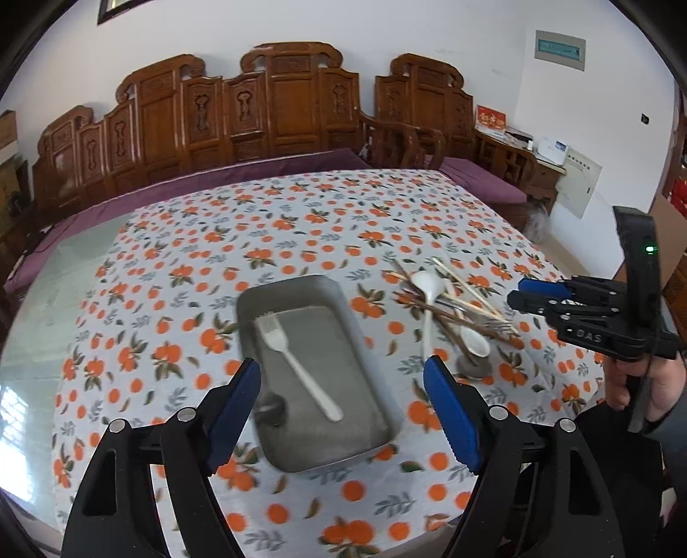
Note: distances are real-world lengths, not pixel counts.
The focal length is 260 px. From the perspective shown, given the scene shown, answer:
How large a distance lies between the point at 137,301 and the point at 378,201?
0.546 metres

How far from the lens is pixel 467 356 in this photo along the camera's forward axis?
301 millimetres

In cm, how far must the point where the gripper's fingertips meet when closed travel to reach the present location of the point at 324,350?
17.8

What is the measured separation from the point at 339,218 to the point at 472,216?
13.36 inches

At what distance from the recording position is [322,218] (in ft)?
1.717

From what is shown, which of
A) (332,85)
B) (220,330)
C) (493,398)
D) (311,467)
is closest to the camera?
(311,467)

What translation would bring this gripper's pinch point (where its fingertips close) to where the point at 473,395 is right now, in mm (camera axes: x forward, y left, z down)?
(-47, -49, 3)

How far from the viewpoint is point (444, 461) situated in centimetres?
21.4

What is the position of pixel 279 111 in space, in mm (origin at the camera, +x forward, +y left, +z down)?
(1073, 320, -904)

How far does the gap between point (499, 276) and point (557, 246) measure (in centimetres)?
163.7

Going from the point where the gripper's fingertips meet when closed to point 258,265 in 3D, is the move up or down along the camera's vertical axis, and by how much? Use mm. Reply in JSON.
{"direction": "up", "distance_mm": 78}

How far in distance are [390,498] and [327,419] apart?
0.344ft

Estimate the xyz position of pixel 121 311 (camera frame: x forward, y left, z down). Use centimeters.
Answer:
(31.9, 36.4, 3.2)

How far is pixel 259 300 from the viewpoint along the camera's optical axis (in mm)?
308

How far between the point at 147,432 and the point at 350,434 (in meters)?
0.212

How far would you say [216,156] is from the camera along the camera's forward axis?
1.083 metres

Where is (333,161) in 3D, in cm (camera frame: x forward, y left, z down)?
(112.3, 4.3, -60.7)

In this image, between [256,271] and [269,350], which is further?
[256,271]

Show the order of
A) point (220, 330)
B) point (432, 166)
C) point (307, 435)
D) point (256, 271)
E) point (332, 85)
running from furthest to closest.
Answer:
point (332, 85) > point (432, 166) > point (256, 271) > point (220, 330) > point (307, 435)

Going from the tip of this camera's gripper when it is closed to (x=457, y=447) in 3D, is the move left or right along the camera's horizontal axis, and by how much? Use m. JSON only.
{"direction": "right", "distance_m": 0.040}

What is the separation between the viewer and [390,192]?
642mm

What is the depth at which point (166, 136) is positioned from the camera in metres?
0.934

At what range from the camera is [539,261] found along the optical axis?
479 millimetres

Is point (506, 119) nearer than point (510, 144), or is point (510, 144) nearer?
point (510, 144)

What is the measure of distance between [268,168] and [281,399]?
1065 millimetres

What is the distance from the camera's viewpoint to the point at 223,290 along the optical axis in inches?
14.43

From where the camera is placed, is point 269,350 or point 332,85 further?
point 332,85
